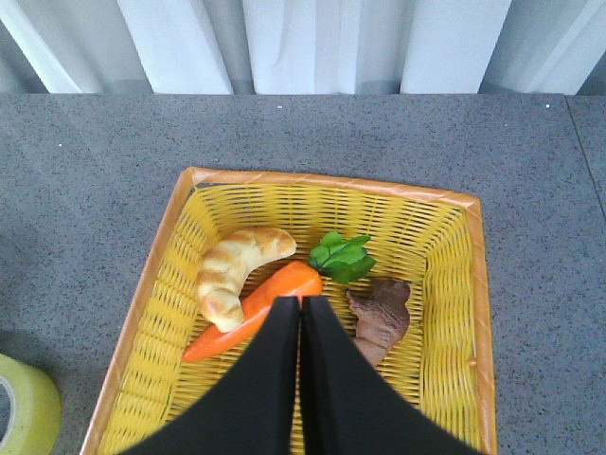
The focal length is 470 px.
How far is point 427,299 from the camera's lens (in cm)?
44.4

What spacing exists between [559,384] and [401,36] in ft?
1.274

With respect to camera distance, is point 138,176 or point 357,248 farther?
point 138,176

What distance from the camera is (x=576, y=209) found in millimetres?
499

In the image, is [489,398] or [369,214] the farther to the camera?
[369,214]

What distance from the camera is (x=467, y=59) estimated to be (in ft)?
1.724

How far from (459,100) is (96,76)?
45.7 centimetres

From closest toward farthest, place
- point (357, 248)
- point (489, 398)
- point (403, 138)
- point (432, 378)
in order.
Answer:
point (489, 398), point (432, 378), point (357, 248), point (403, 138)

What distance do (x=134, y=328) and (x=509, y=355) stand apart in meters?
0.330

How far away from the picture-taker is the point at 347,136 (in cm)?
55.1

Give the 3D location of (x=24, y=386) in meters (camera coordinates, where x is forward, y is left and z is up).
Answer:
(0.392, 0.230, -0.141)

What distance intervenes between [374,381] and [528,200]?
1.611 ft

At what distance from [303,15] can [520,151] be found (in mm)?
285

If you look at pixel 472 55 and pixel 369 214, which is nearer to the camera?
pixel 369 214

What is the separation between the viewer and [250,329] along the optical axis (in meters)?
0.409

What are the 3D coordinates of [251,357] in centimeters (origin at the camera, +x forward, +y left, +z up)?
(8.3, 0.9, -2.5)

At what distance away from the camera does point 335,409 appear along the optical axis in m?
0.067

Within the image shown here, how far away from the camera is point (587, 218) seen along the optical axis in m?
0.494

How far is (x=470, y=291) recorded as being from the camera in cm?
39.7

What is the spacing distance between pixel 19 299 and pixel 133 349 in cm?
17.5

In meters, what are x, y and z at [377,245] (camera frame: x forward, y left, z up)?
(0.471, -0.078, -0.030)

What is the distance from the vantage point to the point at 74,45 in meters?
0.550

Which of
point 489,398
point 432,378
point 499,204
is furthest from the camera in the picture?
point 499,204
